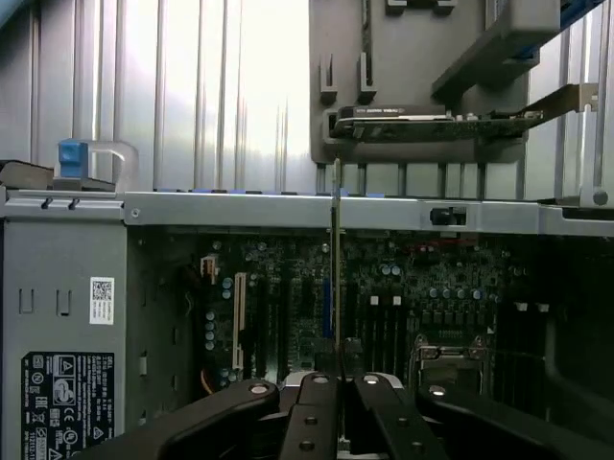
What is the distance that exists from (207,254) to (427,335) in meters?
0.219

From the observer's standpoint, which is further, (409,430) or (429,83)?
(429,83)

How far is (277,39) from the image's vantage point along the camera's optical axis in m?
0.364

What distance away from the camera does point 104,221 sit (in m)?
0.201

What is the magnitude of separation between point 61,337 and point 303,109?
0.273m

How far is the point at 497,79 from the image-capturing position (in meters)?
0.352

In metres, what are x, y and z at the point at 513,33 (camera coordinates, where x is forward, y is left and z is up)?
(0.231, -0.129, 0.125)

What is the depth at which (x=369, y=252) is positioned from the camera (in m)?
0.353

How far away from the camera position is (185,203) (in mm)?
198

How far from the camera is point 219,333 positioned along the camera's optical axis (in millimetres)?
350

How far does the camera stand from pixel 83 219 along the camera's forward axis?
0.659 feet

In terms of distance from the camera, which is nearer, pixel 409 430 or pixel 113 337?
pixel 409 430

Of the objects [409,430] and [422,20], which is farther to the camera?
[422,20]

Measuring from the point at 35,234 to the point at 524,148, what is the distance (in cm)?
40.9

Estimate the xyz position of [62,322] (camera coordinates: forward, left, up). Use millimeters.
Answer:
(203, 132, -48)

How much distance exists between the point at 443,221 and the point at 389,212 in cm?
3.0

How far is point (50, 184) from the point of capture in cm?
23.1
